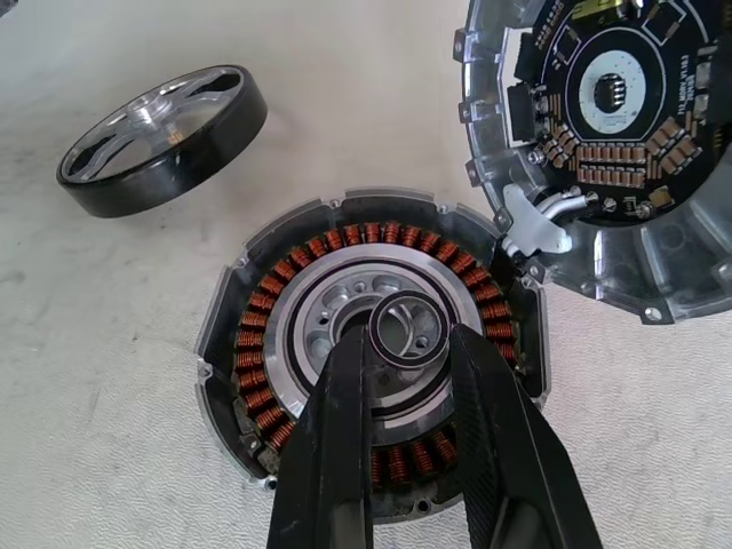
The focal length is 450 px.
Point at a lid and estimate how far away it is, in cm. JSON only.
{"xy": [133, 176], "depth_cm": 14.6}
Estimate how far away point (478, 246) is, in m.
0.130
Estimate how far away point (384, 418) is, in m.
0.107
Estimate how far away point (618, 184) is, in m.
0.088
